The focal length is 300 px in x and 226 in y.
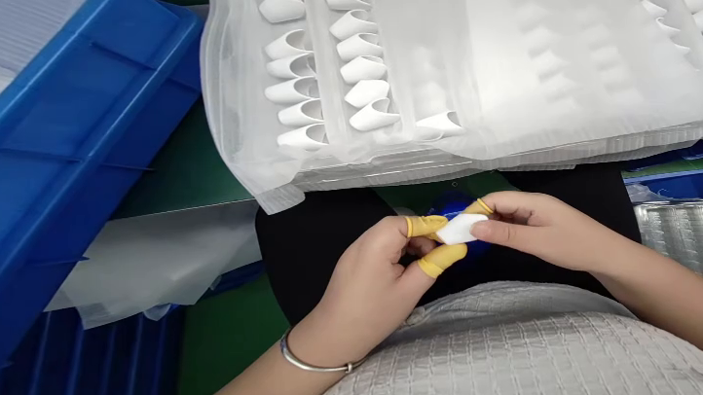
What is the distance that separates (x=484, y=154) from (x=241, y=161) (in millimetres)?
171

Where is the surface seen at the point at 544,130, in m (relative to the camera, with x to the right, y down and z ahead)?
(0.130, -0.061, 0.179)

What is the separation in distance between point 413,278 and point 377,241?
0.045 meters

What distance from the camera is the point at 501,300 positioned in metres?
0.304

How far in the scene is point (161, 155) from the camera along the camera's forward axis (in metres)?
0.449

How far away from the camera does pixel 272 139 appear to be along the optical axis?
0.271 meters

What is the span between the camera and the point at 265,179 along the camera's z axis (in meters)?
0.254

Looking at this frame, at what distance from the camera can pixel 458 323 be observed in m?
0.280

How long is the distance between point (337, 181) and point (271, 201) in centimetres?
5.8

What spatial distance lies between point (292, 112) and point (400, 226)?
149mm

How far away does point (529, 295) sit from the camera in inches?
11.81

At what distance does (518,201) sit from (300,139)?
0.181 meters

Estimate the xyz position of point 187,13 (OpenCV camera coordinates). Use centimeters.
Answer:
(-15.6, -24.5, 35.8)

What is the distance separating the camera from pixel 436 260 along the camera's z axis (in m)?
0.228

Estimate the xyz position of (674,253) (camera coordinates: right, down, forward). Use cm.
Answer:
(54.1, 14.8, 39.1)

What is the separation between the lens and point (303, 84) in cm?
27.7

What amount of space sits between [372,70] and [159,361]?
1.395m

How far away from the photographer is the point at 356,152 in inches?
9.05
